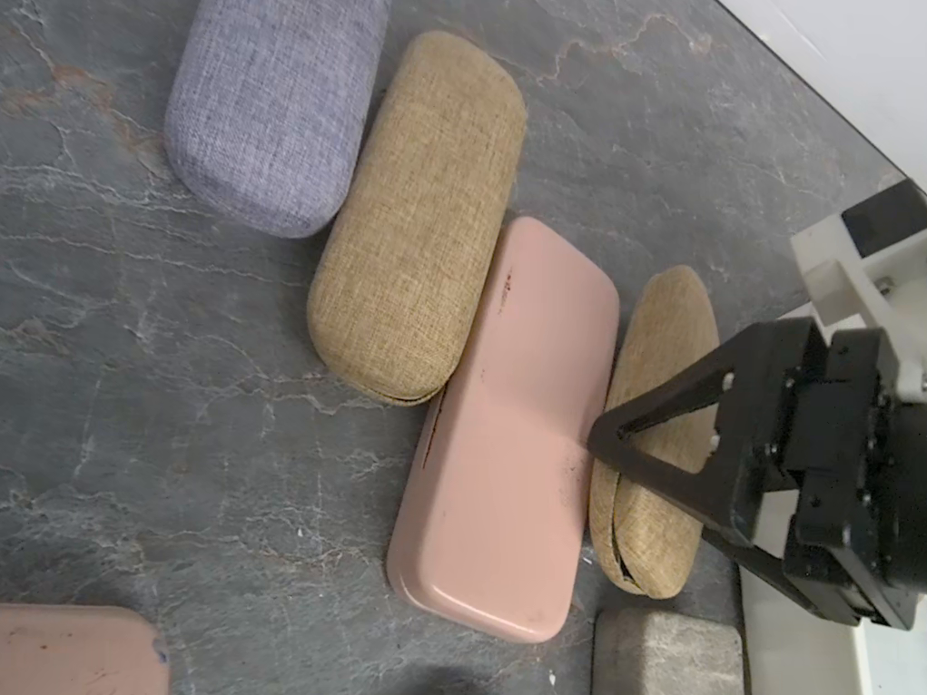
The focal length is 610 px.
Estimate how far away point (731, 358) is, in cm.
20.6
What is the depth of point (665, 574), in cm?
23.5
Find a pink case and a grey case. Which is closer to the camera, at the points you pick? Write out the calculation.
Pink case: at (493, 509), depth ≈ 22.3 cm
Grey case: at (275, 78), depth ≈ 19.9 cm
Comparison: 19.9 < 22.3
Closer: grey case
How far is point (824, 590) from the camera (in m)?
0.201
